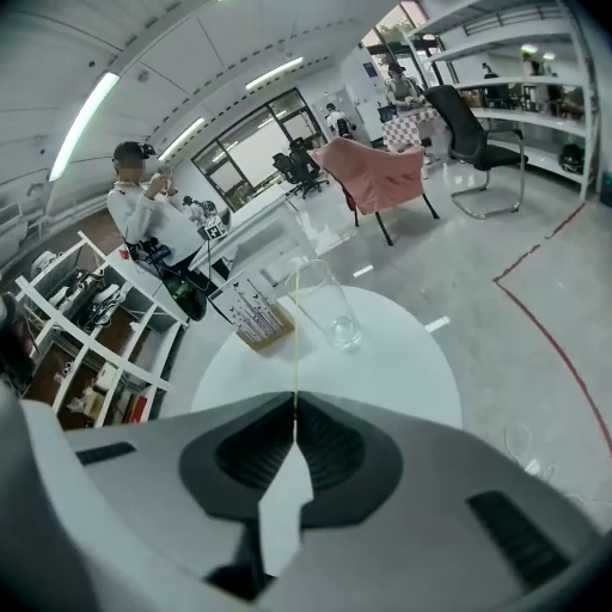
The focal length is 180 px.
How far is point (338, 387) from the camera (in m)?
0.226
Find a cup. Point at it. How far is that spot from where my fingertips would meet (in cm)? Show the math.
Where the fingertips would meet: at (282, 390), depth ≈ 10.7 cm
Cup: at (314, 289), depth ≈ 20.1 cm
Forward = object depth - fingertip depth = 20.1 - 10.7 = 9.4 cm
Right of the fingertips ≈ 3.1 cm
Down from the fingertips ≈ -7.1 cm
Total distance = √(forward² + right² + down²) = √(9.4² + 3.1² + (-7.1)²) = 12.2 cm
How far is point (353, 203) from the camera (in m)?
1.419
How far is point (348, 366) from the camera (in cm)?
23.8
